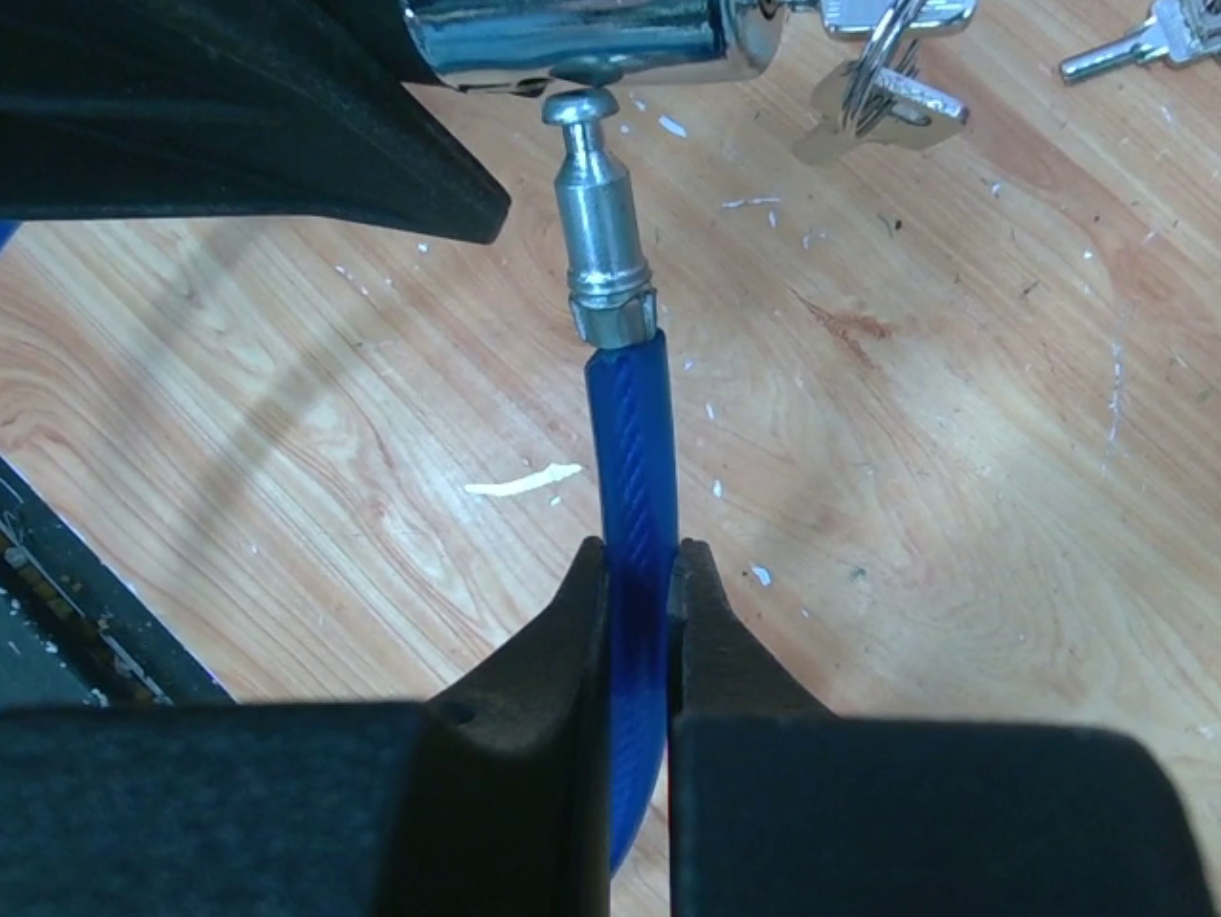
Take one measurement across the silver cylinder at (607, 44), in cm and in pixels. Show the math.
Actual span ≈ 4.3 cm
Edges: (416, 44), (777, 44)
Apparent span = 777 - 416 = 361 px
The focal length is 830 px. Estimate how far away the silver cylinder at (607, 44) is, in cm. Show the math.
Depth = focal length * actual span / apparent span = 830 * 4.3 / 361 = 9.9 cm
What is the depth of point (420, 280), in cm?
23.7
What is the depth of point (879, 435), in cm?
22.1
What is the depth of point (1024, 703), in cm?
21.7
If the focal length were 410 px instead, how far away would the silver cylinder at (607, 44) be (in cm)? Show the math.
Depth = focal length * actual span / apparent span = 410 * 4.3 / 361 = 4.9 cm
